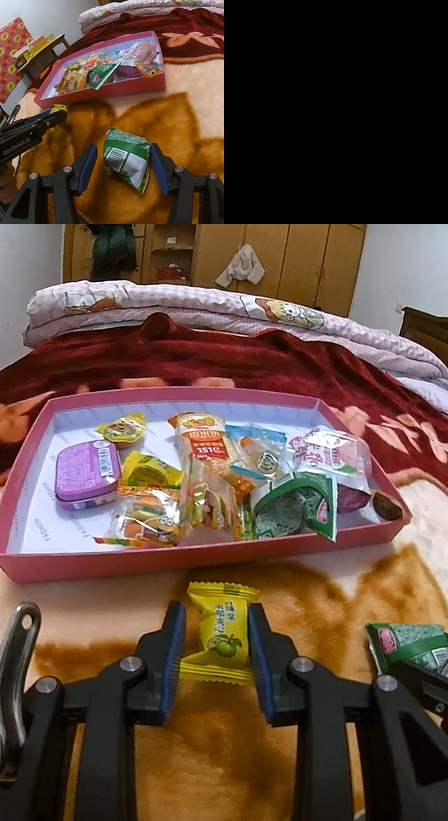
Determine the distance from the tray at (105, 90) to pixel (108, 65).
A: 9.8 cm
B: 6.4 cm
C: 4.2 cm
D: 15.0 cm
C
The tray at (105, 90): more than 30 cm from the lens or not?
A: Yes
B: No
B
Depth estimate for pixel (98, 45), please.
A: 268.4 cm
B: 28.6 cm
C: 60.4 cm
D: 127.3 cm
B
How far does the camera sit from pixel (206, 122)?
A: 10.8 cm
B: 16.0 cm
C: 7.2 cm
A
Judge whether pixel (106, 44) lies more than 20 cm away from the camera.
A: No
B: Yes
B
